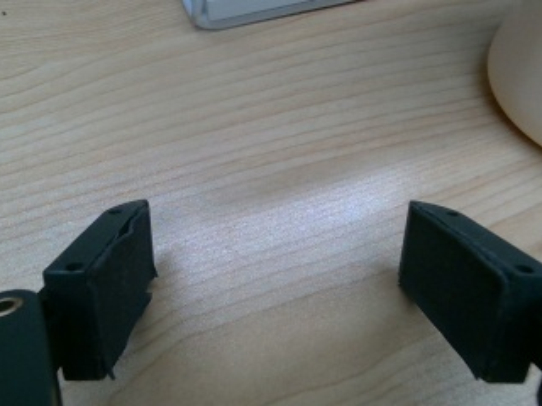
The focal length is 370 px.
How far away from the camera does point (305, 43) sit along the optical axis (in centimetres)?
15.6

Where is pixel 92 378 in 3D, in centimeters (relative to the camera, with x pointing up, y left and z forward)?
(-3.2, 3.3, 6.4)

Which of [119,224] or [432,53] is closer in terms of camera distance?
[119,224]

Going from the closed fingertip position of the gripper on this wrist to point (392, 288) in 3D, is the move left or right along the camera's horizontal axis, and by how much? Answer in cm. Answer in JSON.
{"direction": "right", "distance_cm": 3.3}

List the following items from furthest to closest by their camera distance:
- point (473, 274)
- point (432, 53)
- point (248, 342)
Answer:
point (432, 53)
point (248, 342)
point (473, 274)

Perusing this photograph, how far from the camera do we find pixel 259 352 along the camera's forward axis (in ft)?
0.31

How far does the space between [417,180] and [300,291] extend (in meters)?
0.06

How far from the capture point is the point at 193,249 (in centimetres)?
10.8

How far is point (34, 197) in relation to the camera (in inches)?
4.38

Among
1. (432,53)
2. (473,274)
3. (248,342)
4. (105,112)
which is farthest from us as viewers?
(432,53)

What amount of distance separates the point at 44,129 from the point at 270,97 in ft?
0.27

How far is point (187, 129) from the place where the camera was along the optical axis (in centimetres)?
12.9

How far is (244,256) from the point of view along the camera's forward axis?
10.8cm

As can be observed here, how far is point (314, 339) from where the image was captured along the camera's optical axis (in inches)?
3.88

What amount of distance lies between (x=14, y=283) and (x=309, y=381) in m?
0.09

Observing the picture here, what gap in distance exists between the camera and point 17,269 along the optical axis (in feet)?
0.33

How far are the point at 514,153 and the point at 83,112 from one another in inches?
6.09

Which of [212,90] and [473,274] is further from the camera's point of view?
[212,90]

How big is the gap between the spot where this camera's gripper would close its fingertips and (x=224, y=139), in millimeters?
37

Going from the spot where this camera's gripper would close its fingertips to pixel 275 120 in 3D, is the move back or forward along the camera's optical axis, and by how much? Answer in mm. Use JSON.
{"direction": "forward", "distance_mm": 21}

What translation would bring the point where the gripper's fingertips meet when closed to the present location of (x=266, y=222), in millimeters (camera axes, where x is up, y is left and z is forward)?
(0, 2, 1)

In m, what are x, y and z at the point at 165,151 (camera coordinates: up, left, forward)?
(0.018, 0.037, 0.124)

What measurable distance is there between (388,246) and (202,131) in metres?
0.07

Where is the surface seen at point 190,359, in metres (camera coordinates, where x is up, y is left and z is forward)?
(-0.041, 0.021, 0.093)

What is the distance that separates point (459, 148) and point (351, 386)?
0.295ft

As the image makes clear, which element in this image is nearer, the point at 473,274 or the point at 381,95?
the point at 473,274

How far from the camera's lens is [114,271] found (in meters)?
0.07
